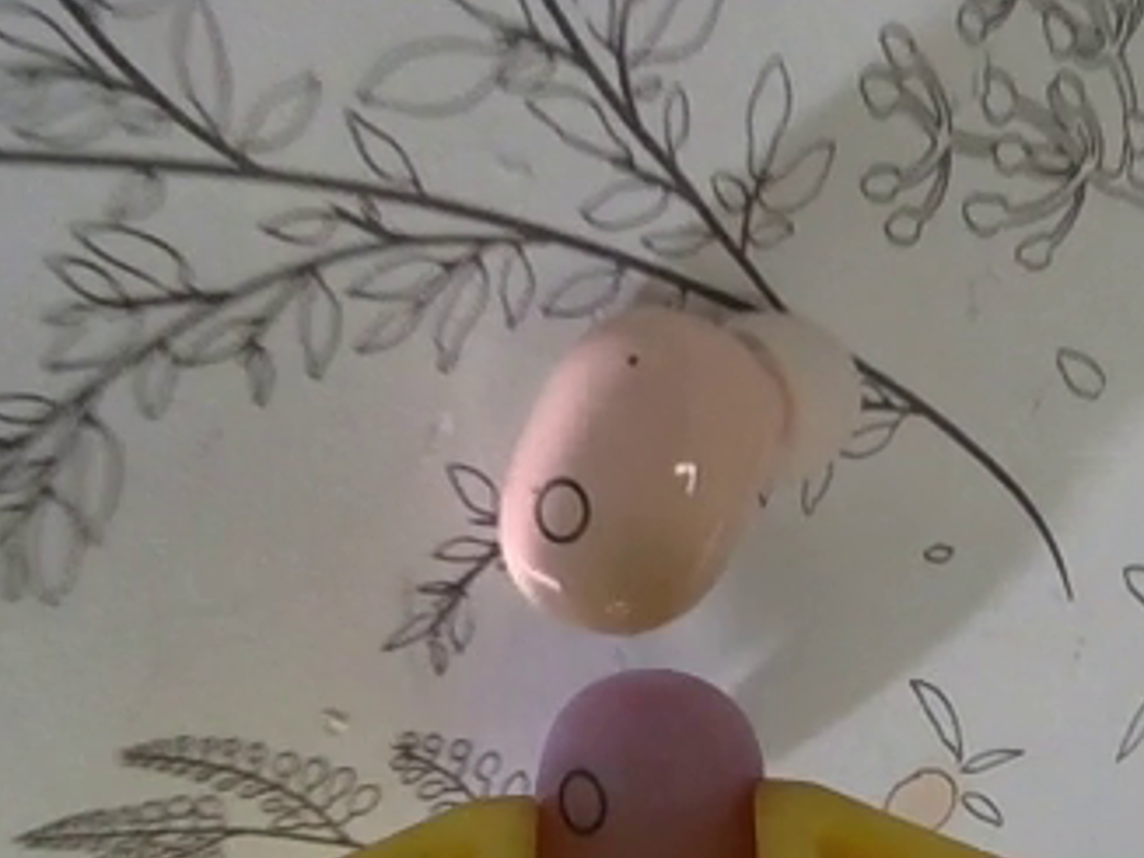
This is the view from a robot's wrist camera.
wondering how long the pale pink earbud is 2.6 centimeters
Give me the width of the pale pink earbud, please. 1.5 centimeters
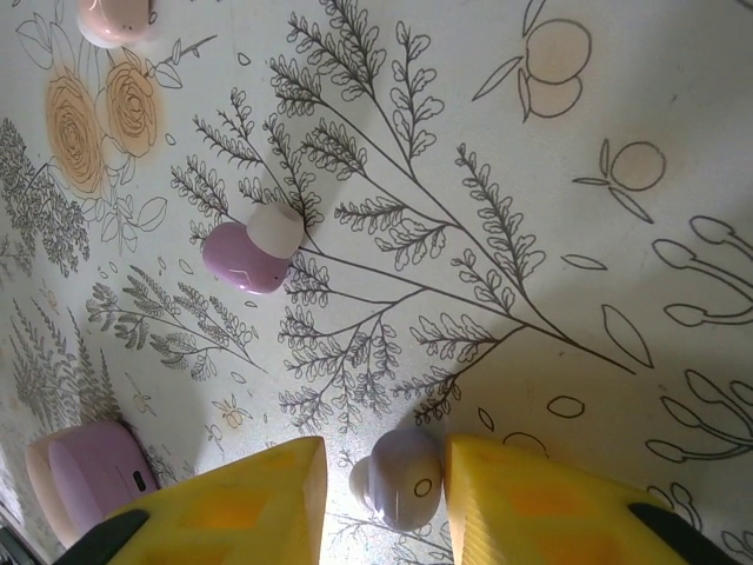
Give me the width of the tiny glossy lilac earbud, please. 1.7 centimeters
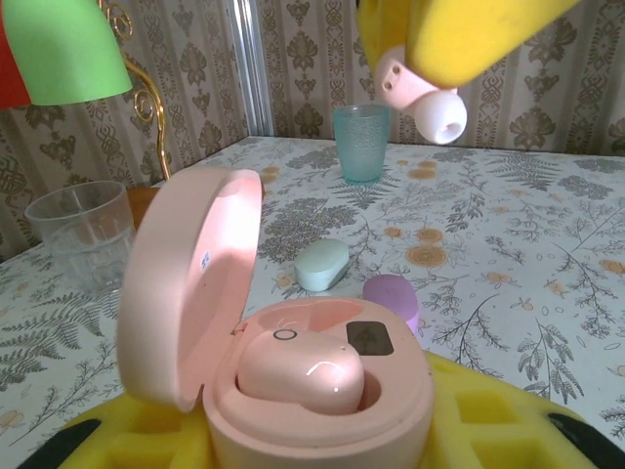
Give me the width of the mint case near (322, 264), please. 5.8 centimeters
